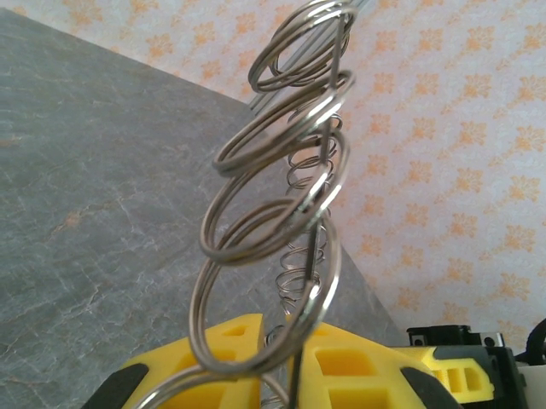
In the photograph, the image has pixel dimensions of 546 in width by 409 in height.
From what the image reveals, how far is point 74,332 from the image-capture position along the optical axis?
26.4cm

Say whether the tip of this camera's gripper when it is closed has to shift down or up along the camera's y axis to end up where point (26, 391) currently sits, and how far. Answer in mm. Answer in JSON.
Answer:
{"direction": "down", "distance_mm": 90}

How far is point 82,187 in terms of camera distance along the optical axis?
355 millimetres

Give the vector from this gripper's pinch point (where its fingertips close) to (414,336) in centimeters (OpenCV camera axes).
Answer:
(10.2, 5.9, 14.2)

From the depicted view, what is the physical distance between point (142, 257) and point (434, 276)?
2.009ft

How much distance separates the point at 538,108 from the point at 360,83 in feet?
1.15

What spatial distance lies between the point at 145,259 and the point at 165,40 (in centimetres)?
46.4

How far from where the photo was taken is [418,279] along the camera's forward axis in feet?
2.39

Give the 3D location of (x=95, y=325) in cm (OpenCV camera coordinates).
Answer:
(-14.5, 10.1, 27.8)

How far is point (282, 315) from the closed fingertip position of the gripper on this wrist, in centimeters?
38.3

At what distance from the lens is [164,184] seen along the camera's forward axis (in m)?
0.45

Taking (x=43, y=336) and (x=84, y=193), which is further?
(x=84, y=193)

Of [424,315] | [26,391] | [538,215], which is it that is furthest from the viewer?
[424,315]

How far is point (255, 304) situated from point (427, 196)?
1.581 feet

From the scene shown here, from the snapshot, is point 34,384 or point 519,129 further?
point 519,129

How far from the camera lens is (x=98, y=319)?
0.930 ft

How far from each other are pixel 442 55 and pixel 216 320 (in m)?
0.69

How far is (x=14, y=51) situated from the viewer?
40.7cm

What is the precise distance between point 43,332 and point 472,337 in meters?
0.30

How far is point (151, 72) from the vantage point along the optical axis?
0.63 m

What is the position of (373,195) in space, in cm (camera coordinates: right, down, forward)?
(24.3, -2.3, 78.1)

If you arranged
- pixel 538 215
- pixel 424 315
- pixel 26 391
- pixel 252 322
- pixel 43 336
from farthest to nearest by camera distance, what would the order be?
1. pixel 424 315
2. pixel 538 215
3. pixel 43 336
4. pixel 26 391
5. pixel 252 322

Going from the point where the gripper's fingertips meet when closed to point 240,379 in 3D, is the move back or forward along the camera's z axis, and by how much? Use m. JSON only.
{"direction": "back", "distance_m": 0.033}

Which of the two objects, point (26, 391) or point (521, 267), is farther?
point (521, 267)

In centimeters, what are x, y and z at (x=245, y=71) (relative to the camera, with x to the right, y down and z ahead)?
(-5.8, -32.9, 81.9)

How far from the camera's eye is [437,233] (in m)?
0.71

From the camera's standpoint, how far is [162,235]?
1.293 feet
